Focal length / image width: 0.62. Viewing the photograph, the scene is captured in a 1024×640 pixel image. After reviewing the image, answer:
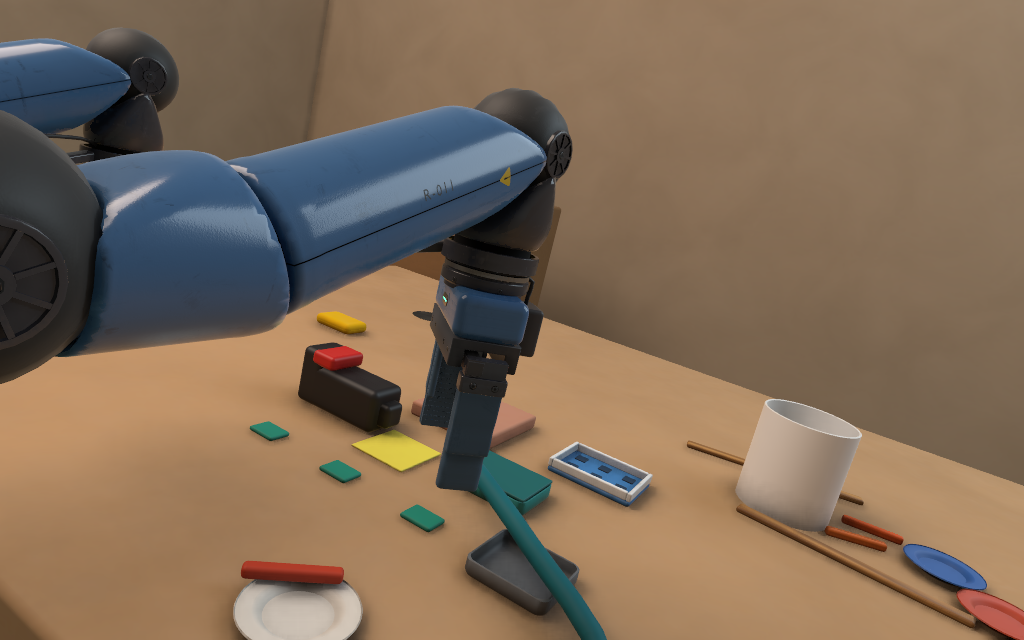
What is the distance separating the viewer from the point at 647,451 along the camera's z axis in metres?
1.023

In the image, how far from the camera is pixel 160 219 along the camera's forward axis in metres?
0.228

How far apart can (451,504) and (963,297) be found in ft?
7.113

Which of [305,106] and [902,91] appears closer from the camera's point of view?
[902,91]

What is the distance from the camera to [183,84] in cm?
291.9

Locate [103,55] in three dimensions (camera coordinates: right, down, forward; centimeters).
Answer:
(-34.9, -22.6, 54.9)

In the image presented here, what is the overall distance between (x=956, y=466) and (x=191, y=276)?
157.5 cm

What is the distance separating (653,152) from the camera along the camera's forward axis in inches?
104.22

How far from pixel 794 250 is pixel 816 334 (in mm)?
324

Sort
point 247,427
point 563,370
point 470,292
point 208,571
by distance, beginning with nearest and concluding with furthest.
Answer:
point 470,292 < point 208,571 < point 247,427 < point 563,370

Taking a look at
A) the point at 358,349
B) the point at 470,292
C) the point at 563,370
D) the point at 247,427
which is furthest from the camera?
the point at 563,370

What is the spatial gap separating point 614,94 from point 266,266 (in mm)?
2670

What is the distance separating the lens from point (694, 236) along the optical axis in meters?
2.591

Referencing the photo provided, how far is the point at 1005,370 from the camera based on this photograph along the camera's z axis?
6.978 feet

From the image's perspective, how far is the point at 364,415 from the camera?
0.840 metres

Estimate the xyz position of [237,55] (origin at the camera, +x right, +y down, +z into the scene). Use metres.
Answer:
(-1.323, -1.274, 3.097)

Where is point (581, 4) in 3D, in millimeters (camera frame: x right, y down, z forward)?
(298, -1351, 2752)

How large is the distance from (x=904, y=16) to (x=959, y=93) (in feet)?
1.063

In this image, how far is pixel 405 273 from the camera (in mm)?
2016

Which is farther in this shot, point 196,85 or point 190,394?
point 196,85

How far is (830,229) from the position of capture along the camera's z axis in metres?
2.349

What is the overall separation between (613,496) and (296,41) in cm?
328.2

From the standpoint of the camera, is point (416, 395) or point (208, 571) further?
point (416, 395)
